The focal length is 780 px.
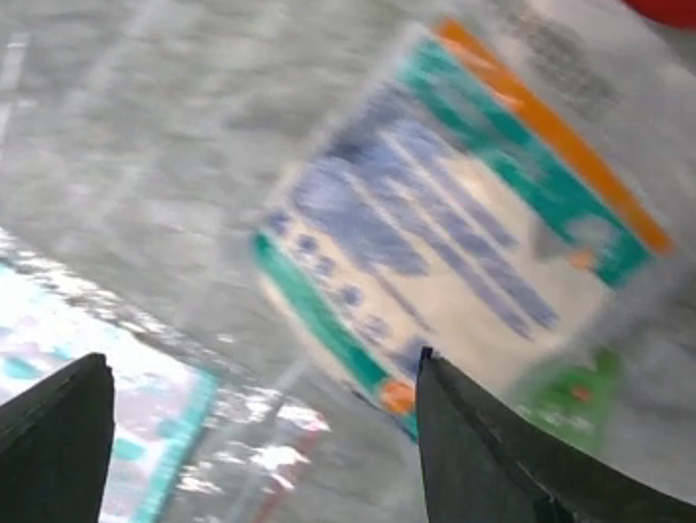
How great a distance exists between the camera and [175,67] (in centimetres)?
22.9

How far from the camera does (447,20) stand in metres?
0.202

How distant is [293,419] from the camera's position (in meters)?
0.245

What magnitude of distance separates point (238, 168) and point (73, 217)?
2.26 inches

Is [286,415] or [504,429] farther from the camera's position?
[286,415]

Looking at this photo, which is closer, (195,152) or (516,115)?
(516,115)

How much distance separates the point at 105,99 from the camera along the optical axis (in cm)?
23.3

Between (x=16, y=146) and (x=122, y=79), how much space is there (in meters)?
0.042

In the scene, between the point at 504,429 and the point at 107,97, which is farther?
the point at 107,97

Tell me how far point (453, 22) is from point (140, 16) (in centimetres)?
9.3

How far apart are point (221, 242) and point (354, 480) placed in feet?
0.285

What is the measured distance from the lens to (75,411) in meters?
0.119

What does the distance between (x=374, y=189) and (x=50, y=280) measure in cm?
11.2

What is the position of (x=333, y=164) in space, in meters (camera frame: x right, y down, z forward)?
(-0.004, -0.027, 0.219)

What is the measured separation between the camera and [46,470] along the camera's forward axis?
105mm

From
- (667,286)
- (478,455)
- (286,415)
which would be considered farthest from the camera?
(286,415)

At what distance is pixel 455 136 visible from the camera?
20.8 centimetres

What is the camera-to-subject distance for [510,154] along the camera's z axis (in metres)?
0.205

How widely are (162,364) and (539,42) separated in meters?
0.146

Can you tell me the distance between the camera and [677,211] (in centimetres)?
19.2

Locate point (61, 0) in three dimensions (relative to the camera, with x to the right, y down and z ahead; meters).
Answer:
(-0.087, -0.079, 0.229)

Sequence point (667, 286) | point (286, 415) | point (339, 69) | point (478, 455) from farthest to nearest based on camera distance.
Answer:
point (286, 415), point (339, 69), point (667, 286), point (478, 455)

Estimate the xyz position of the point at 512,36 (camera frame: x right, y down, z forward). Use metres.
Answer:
(0.041, -0.056, 0.197)
